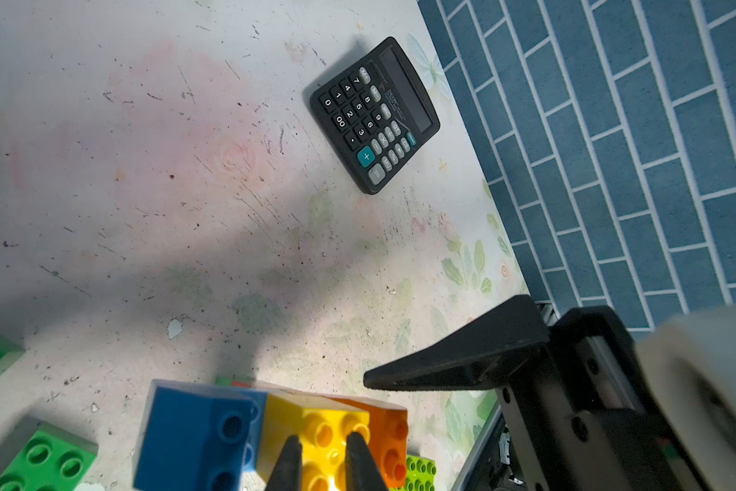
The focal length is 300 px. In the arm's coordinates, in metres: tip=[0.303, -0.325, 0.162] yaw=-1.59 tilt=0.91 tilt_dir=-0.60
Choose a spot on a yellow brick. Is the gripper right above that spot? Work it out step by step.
Yellow brick: at (317, 418)
Going straight down, the gripper lands at: (308, 431)
Error right in the picture ≈ 0.003 m
Error up in the picture ≈ 0.003 m
Picture right, in the arm's axes = (cos(yaw), sin(yaw)) = (cos(-1.59), sin(-1.59)) = (-0.019, -1.000)
Picture up, in the arm's axes = (-sin(yaw), cos(yaw)) = (1.000, -0.019)
Move = error right · picture right + error up · picture up = 0.003 · (-0.019, -1.000) + 0.003 · (1.000, -0.019) = (0.003, -0.003) m
Goal = tip + move = (0.303, -0.325) + (0.003, -0.003) = (0.306, -0.328) m
Length of the move = √(0.003² + (-0.003)²) = 0.004 m
Lined up (within 0.02 m)? 0.004 < 0.02, so yes
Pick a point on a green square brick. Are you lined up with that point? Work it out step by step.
Green square brick: at (40, 479)
Going straight down, the gripper lands at: (308, 431)
Error right in the picture ≈ -0.079 m
Error up in the picture ≈ -0.033 m
Picture right, in the arm's axes = (cos(yaw), sin(yaw)) = (cos(-1.59), sin(-1.59)) = (-0.019, -1.000)
Picture up, in the arm's axes = (-sin(yaw), cos(yaw)) = (1.000, -0.019)
Move = error right · picture right + error up · picture up = -0.079 · (-0.019, -1.000) + (-0.033) · (1.000, -0.019) = (-0.031, 0.080) m
Goal = tip + move = (0.303, -0.325) + (-0.031, 0.080) = (0.272, -0.245) m
Length of the move = √((-0.031)² + 0.080²) = 0.086 m
Lined up (within 0.02 m)? 0.086 ≥ 0.02, so no
